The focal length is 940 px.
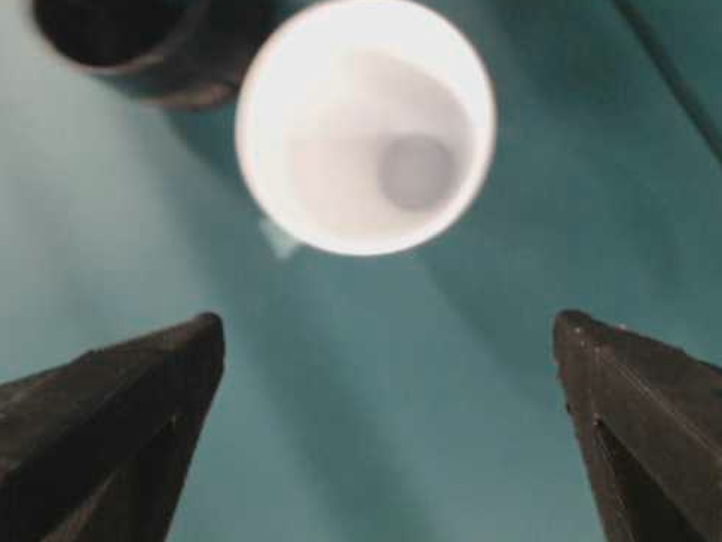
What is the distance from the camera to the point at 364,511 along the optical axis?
340 mm

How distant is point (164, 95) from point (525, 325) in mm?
154

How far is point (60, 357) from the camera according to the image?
380 millimetres

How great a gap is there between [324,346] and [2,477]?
0.939 feet

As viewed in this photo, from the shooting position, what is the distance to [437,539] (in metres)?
0.331

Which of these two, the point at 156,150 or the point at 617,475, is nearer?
the point at 617,475

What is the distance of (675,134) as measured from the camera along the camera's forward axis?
0.326 metres

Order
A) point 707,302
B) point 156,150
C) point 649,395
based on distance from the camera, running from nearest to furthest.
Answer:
1. point 649,395
2. point 707,302
3. point 156,150

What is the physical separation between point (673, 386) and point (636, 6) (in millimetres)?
283

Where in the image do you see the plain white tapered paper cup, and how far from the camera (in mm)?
(364, 125), 339 mm

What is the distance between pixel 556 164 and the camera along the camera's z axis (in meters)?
0.336

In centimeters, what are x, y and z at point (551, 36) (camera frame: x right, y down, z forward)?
(7.0, -8.6, 34.3)

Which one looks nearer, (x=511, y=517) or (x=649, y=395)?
(x=649, y=395)

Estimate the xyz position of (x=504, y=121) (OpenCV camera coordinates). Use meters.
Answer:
(0.053, -0.055, 0.343)

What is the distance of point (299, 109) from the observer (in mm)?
316

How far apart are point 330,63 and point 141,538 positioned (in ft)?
0.762

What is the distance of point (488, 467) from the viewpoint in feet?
1.079

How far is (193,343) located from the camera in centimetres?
11.2
